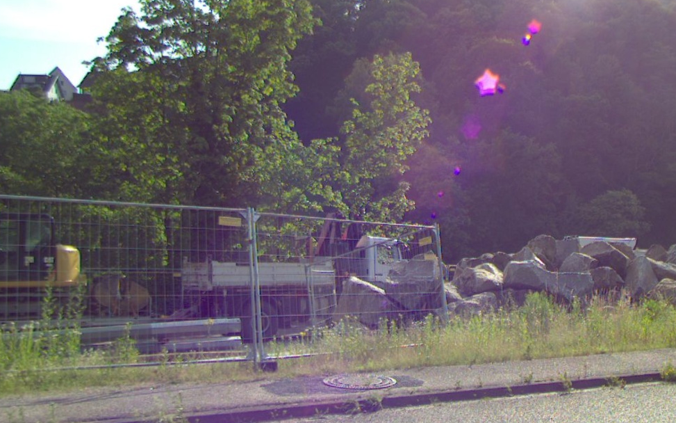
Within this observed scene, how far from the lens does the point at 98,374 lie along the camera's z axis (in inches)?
290

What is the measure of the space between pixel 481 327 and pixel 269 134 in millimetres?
19214

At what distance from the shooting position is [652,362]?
8.45 m

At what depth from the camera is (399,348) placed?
8909 millimetres

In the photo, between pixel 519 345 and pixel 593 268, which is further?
pixel 593 268

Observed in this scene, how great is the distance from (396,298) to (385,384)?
23.0 ft

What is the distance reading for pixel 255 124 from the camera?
26678 millimetres

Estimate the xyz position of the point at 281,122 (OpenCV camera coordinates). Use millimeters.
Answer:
(-2373, -3645, 30181)

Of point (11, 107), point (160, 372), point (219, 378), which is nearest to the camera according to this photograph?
point (219, 378)

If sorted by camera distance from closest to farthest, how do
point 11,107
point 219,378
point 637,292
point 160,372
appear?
point 219,378, point 160,372, point 637,292, point 11,107

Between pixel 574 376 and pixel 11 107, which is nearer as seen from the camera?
pixel 574 376

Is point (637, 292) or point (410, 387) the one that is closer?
point (410, 387)

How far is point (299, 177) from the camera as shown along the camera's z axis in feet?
107

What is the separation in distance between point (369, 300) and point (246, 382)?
6.63 m

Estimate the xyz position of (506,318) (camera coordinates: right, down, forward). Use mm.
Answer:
(2783, 1680, 10964)

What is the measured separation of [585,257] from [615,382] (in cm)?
876

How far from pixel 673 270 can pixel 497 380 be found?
1052 centimetres

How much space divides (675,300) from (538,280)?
9.23ft

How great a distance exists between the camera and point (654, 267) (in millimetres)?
15660

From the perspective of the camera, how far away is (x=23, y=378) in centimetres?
713

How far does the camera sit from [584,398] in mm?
6727

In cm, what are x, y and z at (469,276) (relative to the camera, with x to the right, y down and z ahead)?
(263, 125, 1347)

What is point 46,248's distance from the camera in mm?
17853
